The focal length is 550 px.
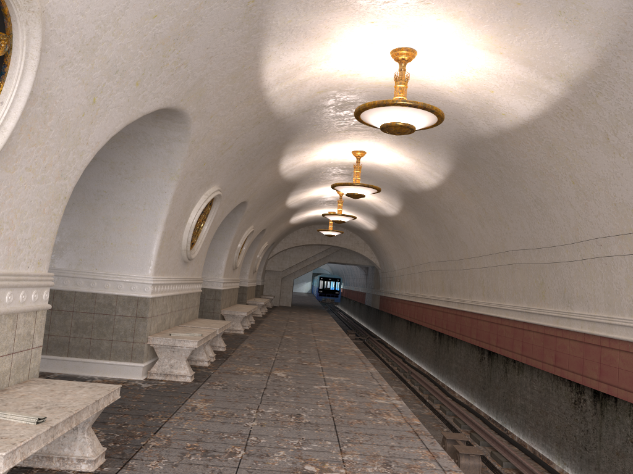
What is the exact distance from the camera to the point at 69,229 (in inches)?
260

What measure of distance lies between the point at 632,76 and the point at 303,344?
821cm

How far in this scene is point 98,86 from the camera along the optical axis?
3671 mm

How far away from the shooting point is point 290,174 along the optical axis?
11996 mm

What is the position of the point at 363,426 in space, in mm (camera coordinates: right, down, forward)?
(446, 1811, 5240)

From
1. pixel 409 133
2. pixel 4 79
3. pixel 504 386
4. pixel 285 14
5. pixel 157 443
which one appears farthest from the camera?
pixel 504 386

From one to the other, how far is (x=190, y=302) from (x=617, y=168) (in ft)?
21.0

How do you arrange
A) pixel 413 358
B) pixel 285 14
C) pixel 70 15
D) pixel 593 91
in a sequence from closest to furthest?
pixel 70 15
pixel 285 14
pixel 593 91
pixel 413 358

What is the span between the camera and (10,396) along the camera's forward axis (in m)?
3.23

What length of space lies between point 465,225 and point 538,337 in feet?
11.1

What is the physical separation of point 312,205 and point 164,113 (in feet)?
42.6

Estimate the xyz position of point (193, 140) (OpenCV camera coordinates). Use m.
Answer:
(-1.36, -1.06, 6.03)

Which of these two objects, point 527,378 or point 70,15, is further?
point 527,378

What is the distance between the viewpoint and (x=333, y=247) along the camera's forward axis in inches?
1060

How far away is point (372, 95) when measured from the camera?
7.67 metres

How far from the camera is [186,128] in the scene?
572 cm

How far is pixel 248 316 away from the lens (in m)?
14.4

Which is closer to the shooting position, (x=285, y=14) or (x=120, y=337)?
(x=285, y=14)

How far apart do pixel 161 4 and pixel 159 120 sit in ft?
6.76

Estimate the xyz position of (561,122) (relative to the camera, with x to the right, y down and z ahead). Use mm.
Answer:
(2777, -1299, 6211)

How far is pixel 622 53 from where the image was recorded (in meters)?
4.72

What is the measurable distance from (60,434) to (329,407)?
3.48 m

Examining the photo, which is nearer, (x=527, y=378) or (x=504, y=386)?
(x=527, y=378)
